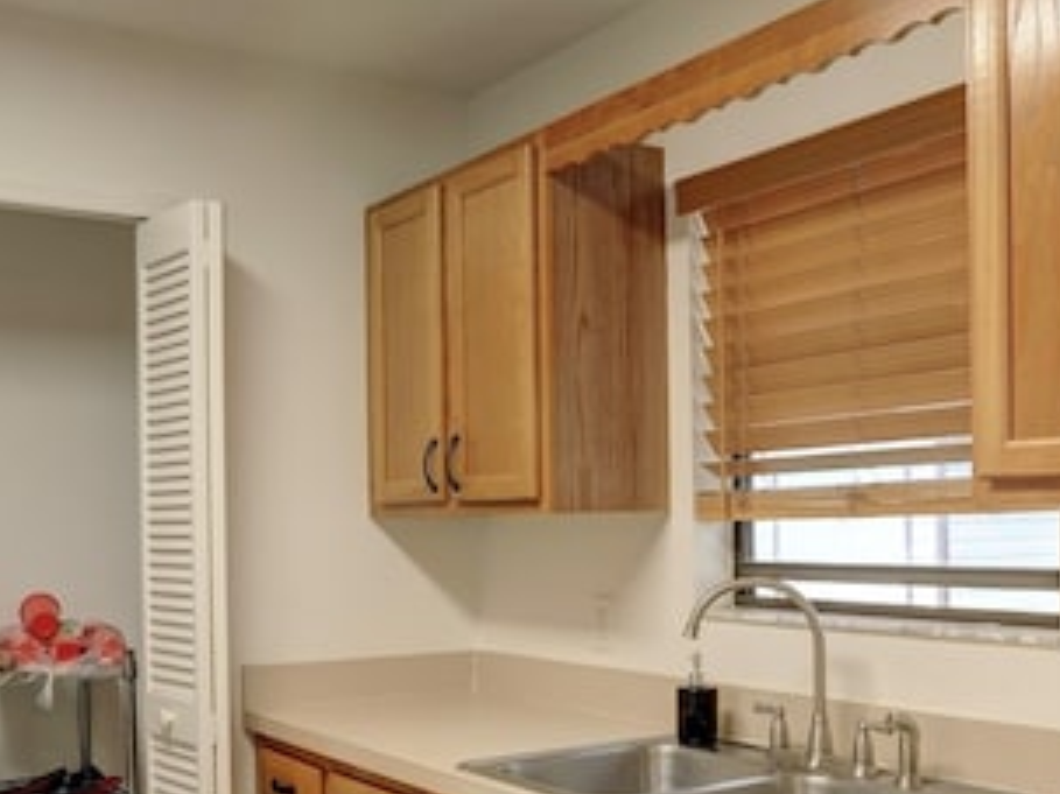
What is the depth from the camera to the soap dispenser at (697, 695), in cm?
254.7
